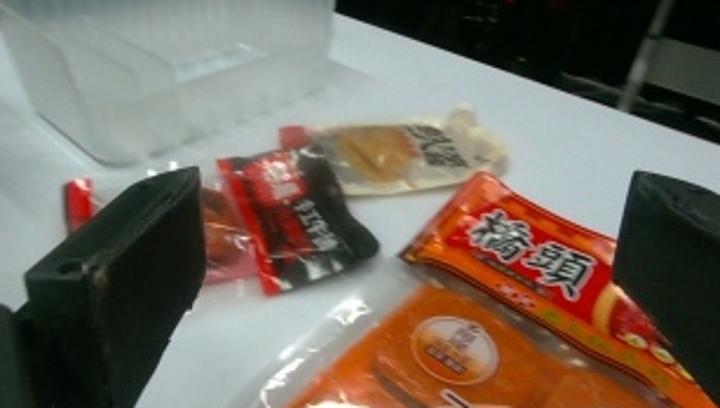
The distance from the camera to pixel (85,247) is 6.6 centimeters.
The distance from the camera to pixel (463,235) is 29.2 centimeters.
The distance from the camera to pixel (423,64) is 53.7 centimeters.
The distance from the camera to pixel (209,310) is 25.0 centimeters.
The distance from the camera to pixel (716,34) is 161.1 centimeters.
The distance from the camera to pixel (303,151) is 33.3 centimeters.
